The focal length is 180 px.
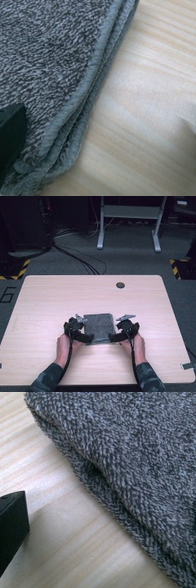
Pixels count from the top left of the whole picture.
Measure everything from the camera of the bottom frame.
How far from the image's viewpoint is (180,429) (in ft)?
0.317

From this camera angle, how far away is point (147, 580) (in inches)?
3.57

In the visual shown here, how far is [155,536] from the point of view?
80mm

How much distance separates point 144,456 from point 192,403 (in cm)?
4.8

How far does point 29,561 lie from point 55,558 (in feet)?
0.045

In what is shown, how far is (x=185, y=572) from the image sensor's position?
0.078 m

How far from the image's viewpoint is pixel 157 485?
0.085 metres

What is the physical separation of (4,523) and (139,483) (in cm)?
5.8

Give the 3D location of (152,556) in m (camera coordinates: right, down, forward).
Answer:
(0.026, 0.032, 0.085)

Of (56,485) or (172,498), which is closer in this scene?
(172,498)

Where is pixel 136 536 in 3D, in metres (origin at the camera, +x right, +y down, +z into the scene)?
(0.019, 0.023, 0.089)

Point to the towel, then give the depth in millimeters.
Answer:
(175, 453), 92 millimeters

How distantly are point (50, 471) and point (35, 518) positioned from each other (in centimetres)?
3.0

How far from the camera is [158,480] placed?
8.7 centimetres

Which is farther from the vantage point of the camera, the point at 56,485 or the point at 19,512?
the point at 56,485

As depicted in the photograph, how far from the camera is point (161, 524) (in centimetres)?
7.7

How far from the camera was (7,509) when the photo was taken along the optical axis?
70 mm
